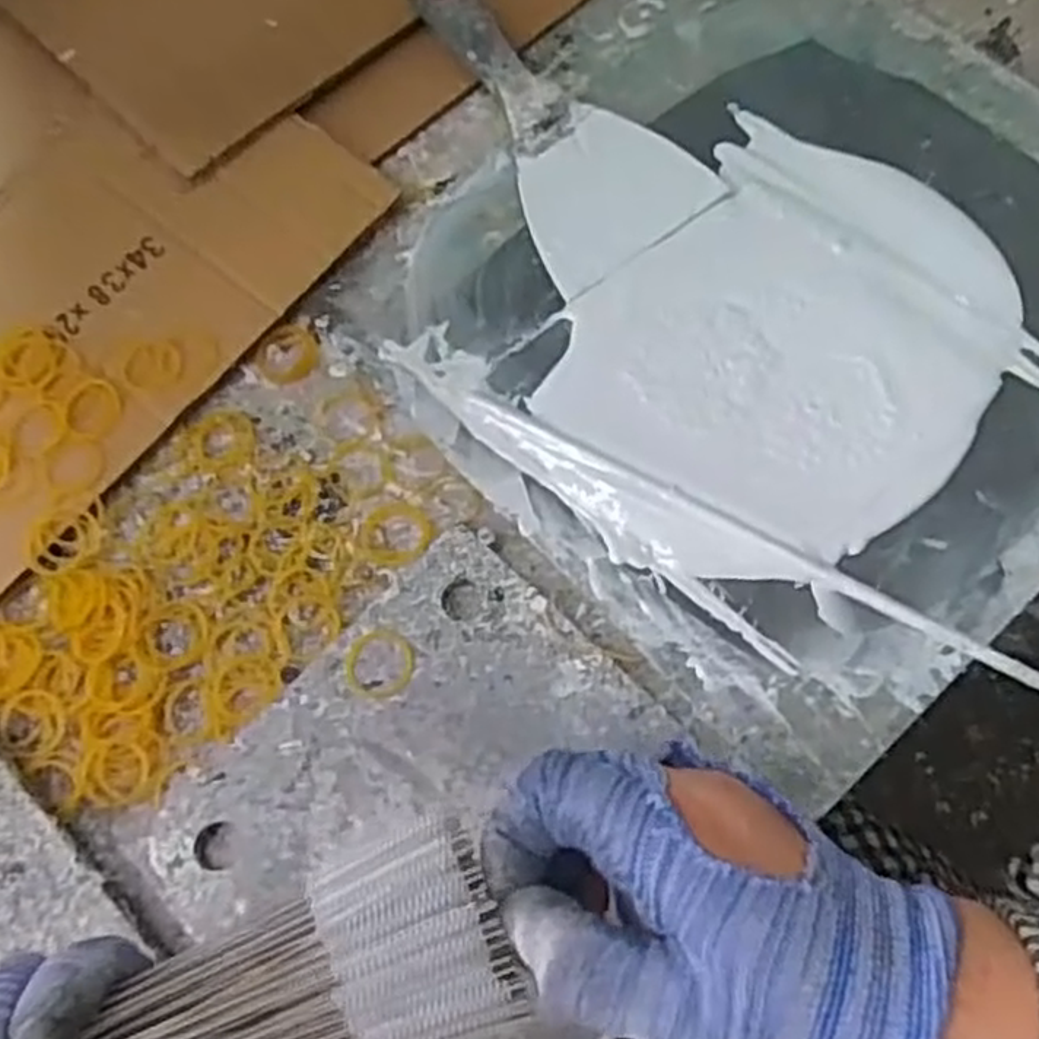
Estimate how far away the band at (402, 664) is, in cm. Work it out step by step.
Edge pixels: (343, 663), (415, 663)
Real size ≈ 3.1 cm
Apparent size = 415 − 343 = 72 px
Focal length ≈ 1010 px
Distance = focal length × real size / apparent size = 1010 × 3.1 / 72 = 43.5 cm
